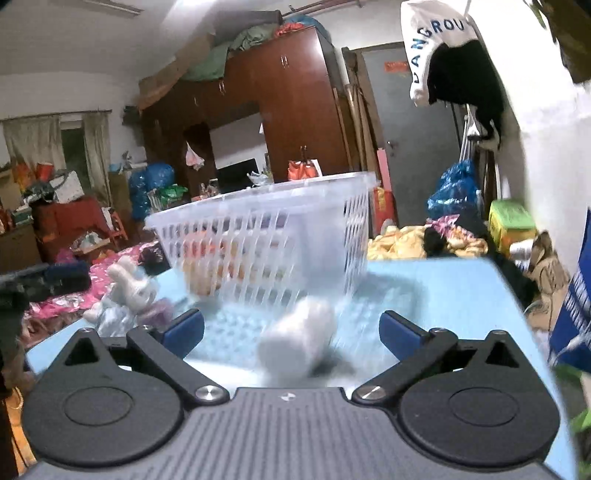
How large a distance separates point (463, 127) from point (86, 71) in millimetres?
5006

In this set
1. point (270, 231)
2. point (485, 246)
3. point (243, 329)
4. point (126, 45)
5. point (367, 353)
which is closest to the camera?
point (367, 353)

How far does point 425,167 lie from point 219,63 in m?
2.466

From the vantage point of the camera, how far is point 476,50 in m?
0.845

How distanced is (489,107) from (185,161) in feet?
10.574

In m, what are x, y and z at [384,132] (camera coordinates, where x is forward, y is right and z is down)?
(2.442, 0.907, -1.115)

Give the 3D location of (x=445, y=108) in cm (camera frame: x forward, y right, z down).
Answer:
(213.7, 149.2, -134.3)

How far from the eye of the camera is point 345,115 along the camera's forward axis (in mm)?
2435

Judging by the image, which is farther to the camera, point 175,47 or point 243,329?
point 175,47

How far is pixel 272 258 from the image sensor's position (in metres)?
0.253

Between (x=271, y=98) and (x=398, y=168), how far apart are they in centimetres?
144.1

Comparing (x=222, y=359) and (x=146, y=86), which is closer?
(x=222, y=359)

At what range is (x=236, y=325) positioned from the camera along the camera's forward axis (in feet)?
0.957

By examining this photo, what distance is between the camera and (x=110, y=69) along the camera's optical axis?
2869 millimetres

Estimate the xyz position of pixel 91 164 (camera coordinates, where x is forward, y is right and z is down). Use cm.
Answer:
(296.2, -278.7, -112.7)

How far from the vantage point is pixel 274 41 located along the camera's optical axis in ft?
7.369

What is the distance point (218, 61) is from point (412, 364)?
334.8cm

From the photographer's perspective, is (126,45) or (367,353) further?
(126,45)

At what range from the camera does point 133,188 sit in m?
3.105

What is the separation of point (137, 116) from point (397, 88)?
3649 mm

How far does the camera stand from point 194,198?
330.7cm

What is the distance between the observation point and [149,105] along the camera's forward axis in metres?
3.150

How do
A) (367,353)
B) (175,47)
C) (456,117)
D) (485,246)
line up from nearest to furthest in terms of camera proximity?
1. (367,353)
2. (485,246)
3. (456,117)
4. (175,47)
